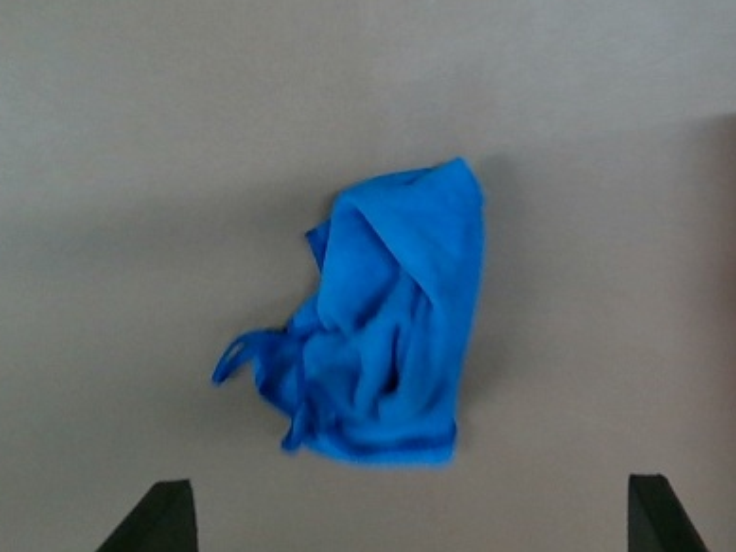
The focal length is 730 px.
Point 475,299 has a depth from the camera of 33 centimetres.
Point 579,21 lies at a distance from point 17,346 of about 32 centimetres.
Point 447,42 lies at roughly 33 centimetres from the camera.
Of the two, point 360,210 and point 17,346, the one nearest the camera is point 360,210.
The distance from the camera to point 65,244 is 38 centimetres.
